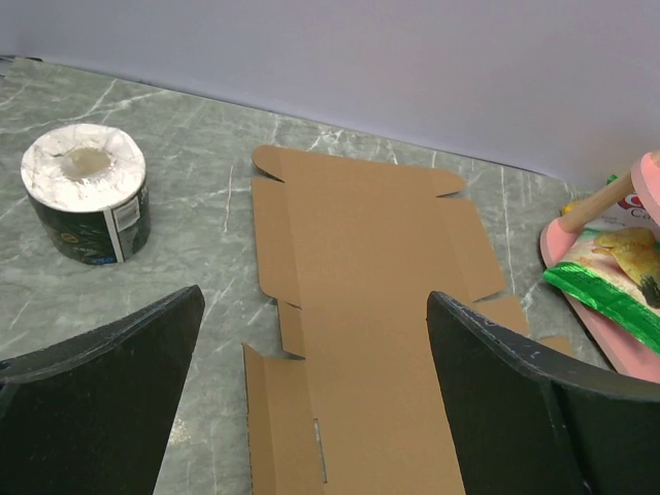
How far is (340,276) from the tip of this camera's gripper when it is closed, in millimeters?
366

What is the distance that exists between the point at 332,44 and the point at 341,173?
0.175 metres

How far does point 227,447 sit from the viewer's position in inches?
14.88

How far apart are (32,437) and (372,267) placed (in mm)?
485

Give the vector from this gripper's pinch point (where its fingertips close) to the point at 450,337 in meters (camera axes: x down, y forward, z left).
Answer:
(0.009, -0.029, -0.042)

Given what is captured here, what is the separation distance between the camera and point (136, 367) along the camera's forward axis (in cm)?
10.0

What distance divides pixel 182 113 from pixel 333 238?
0.272 m

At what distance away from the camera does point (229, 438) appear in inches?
15.04

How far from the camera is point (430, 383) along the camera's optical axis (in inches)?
19.05

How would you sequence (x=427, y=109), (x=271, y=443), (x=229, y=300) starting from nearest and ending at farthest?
(x=271, y=443) → (x=229, y=300) → (x=427, y=109)

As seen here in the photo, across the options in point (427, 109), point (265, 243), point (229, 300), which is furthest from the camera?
point (427, 109)

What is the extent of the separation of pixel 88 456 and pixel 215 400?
1.102ft

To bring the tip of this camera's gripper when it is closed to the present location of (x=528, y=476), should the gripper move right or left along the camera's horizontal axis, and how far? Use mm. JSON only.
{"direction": "right", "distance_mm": 43}

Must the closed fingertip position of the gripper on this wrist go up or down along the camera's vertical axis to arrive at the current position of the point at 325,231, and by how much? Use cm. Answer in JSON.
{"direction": "up", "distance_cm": 4.3}

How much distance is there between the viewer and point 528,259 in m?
0.656

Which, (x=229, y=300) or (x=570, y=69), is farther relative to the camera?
(x=570, y=69)

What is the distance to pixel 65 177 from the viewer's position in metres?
0.344

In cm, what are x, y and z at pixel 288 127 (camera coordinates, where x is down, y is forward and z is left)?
(-18.7, 61.4, 6.1)

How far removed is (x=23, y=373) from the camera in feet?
0.230

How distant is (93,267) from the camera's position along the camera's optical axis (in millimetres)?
416

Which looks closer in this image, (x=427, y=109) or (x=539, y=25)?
(x=539, y=25)

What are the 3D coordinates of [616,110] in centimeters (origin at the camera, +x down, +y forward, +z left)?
(-23.5, 67.4, -48.6)

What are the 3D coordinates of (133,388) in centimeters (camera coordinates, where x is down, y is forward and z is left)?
(3.4, 9.9, 4.8)

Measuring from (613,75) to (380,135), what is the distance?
36.2 centimetres

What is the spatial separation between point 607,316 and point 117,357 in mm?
664

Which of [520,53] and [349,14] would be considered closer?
[349,14]

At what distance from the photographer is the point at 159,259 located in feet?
1.459
